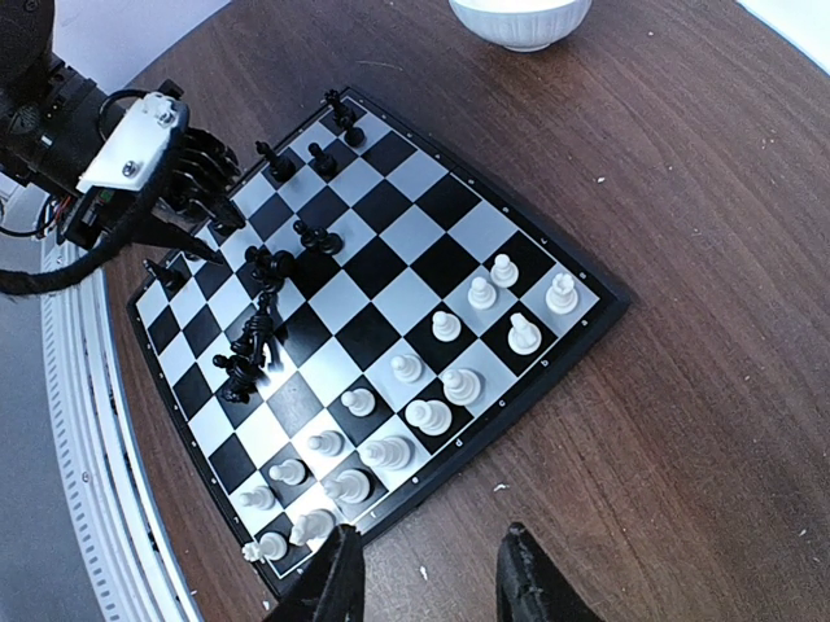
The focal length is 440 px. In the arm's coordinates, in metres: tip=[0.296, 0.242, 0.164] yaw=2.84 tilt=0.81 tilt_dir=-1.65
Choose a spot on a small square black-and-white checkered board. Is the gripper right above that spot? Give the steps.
Small square black-and-white checkered board: at (422, 226)
Where the gripper would land: (490, 498)
Gap right in the picture: about -0.031 m
Gap up in the picture: about 0.165 m
Picture right, in the arm's axes = (cos(yaw), sin(yaw)) = (cos(2.84), sin(2.84)) = (-0.955, 0.297)
Picture up, in the arm's axes = (-sin(yaw), cos(yaw)) = (-0.297, -0.955)
Move = gap right * picture right + gap up * picture up = -0.031 * (-0.955, 0.297) + 0.165 * (-0.297, -0.955) = (-0.019, -0.167) m
Goal = tip + move = (0.296, 0.242) + (-0.019, -0.167) = (0.277, 0.075) m
Length of the move = sqrt((-0.019)^2 + (-0.167)^2) = 0.168 m
Lined up (within 0.02 m)? 0.168 >= 0.02, so no
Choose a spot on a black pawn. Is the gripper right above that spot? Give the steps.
Black pawn: at (171, 279)
Where the gripper would land: (490, 498)
Gap right in the picture: about -0.237 m
Gap up in the picture: about 0.157 m
Picture right, in the arm's axes = (cos(yaw), sin(yaw)) = (cos(2.84), sin(2.84)) = (-0.955, 0.297)
Picture up, in the arm's axes = (-sin(yaw), cos(yaw)) = (-0.297, -0.955)
Move = gap right * picture right + gap up * picture up = -0.237 * (-0.955, 0.297) + 0.157 * (-0.297, -0.955) = (0.180, -0.220) m
Goal = tip + move = (0.296, 0.242) + (0.180, -0.220) = (0.476, 0.022) m
Length of the move = sqrt(0.180^2 + (-0.220)^2) = 0.284 m
Lined up (within 0.02 m)? 0.284 >= 0.02, so no
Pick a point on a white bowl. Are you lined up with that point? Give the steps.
White bowl: at (528, 26)
Where the gripper would land: (490, 498)
Gap right in the picture: about 0.061 m
Gap up in the picture: about 0.304 m
Picture right, in the arm's axes = (cos(yaw), sin(yaw)) = (cos(2.84), sin(2.84)) = (-0.955, 0.297)
Picture up, in the arm's axes = (-sin(yaw), cos(yaw)) = (-0.297, -0.955)
Move = gap right * picture right + gap up * picture up = 0.061 * (-0.955, 0.297) + 0.304 * (-0.297, -0.955) = (-0.149, -0.272) m
Goal = tip + move = (0.296, 0.242) + (-0.149, -0.272) = (0.147, -0.030) m
Length of the move = sqrt((-0.149)^2 + (-0.272)^2) = 0.310 m
Lined up (within 0.02 m)? 0.310 >= 0.02, so no
